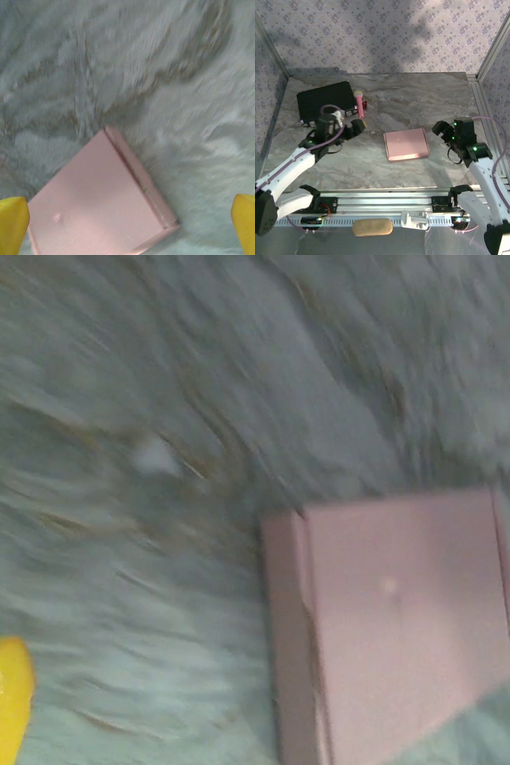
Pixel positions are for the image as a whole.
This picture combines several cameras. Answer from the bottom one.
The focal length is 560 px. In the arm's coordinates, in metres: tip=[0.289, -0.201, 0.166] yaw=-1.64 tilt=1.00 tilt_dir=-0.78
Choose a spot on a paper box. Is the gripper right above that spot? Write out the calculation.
Paper box: at (398, 626)
Where the gripper would land: (6, 629)
Offset right in the picture ≈ 0.191 m
Offset up in the picture ≈ -0.005 m
Picture right, in the arm's axes = (cos(yaw), sin(yaw)) = (cos(-1.64), sin(-1.64)) = (-0.069, -0.998)
Picture up, in the arm's axes = (-sin(yaw), cos(yaw)) = (0.998, -0.069)
Move = offset right · picture right + offset up · picture up = 0.191 · (-0.069, -0.998) + (-0.005) · (0.998, -0.069) = (-0.018, -0.190) m
Target = tip + move = (0.289, -0.201) + (-0.018, -0.190) = (0.271, -0.391) m
Distance to move = √((-0.018)² + (-0.190)²) = 0.191 m
Lined up (within 0.02 m)? 0.191 ≥ 0.02, so no
